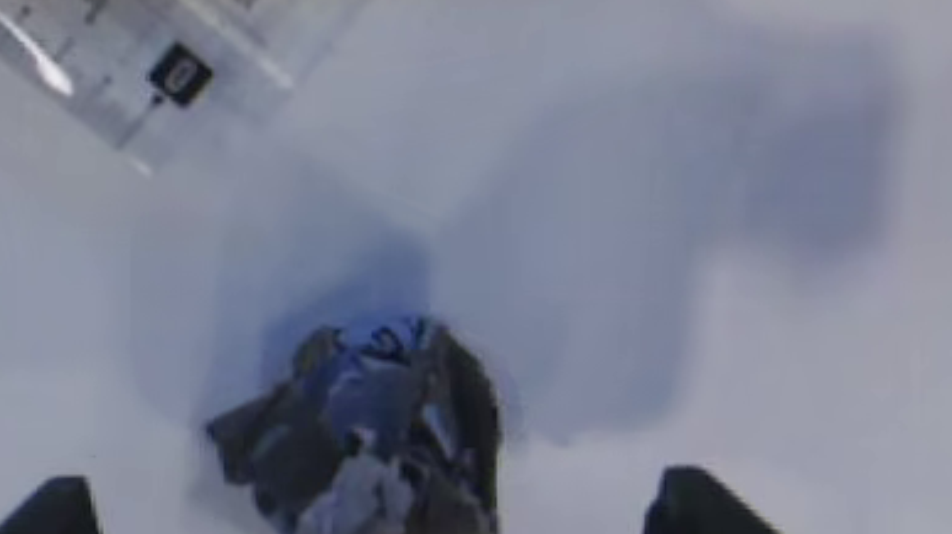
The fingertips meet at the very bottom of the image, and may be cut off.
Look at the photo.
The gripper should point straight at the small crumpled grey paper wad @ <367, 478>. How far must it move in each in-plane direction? Right 0.0 cm, up 0.3 cm
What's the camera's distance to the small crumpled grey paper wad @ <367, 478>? 12.1 cm
